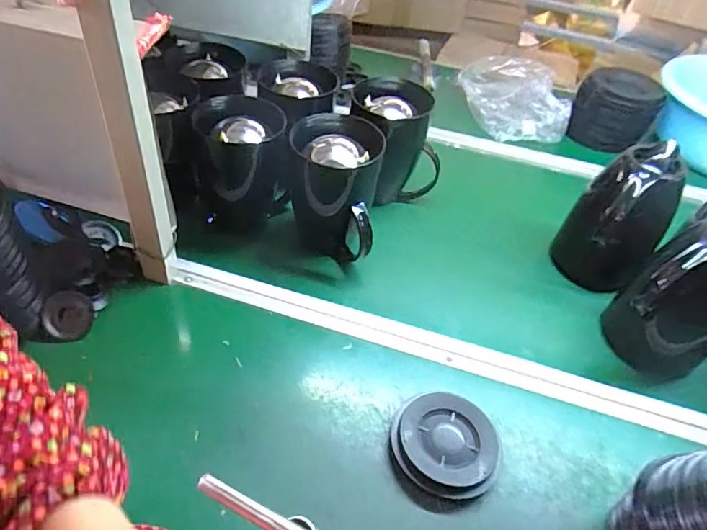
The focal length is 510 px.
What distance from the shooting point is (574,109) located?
1128 mm

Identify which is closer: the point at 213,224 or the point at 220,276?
the point at 220,276

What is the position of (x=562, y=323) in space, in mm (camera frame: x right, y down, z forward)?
(308, 87, 778)

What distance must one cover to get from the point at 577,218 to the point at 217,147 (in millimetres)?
558

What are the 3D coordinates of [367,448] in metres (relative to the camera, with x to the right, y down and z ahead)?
(0.015, 0.211, 0.587)

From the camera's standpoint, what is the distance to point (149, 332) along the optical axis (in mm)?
651

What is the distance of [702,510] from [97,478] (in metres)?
0.49

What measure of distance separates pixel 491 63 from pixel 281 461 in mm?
1063

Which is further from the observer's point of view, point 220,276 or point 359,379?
point 220,276

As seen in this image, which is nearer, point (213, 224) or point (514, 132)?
point (213, 224)

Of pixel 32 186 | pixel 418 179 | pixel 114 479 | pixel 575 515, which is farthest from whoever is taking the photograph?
pixel 418 179

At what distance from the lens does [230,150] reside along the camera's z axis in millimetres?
700

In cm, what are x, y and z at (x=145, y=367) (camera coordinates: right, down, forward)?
(-25.9, 12.8, 61.7)

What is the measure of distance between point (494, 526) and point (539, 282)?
0.40m

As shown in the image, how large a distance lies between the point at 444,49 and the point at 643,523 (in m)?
1.65

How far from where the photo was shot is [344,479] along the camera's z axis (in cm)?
56.1

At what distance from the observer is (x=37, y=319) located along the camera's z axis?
24.10 inches

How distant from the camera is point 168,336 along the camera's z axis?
651 mm

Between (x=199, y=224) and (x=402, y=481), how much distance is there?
1.630ft

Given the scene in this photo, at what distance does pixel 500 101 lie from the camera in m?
1.18

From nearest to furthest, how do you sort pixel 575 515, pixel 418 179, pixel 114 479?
pixel 114 479
pixel 575 515
pixel 418 179

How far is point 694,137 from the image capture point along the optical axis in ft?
3.46

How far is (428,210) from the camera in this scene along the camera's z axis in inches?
35.54
